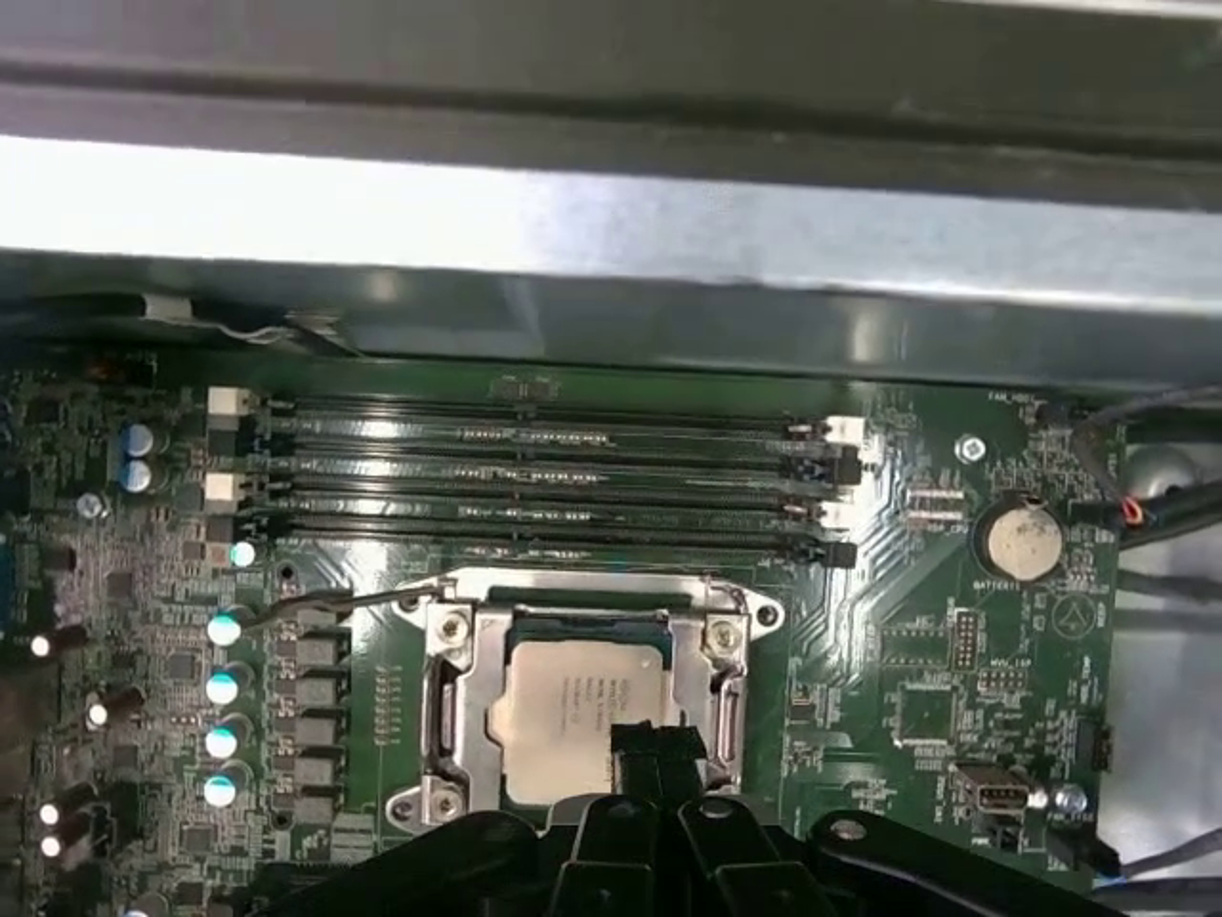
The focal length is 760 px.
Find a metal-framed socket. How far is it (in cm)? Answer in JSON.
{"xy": [449, 673], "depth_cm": 19.8}
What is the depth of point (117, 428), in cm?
19.5
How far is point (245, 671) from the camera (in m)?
0.198
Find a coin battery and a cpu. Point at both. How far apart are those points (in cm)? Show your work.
Coin battery: at (1018, 539), depth ≈ 19.9 cm
Cpu: at (566, 692), depth ≈ 19.4 cm
Difference in the image plane ≈ 12.6 cm
Depth difference = 19.9 - 19.4 = 0.5 cm
Straight-line distance = √(difference in the image plane² + depth difference²) = √(12.6² + 0.5²) = 12.6 cm
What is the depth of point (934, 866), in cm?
10.0
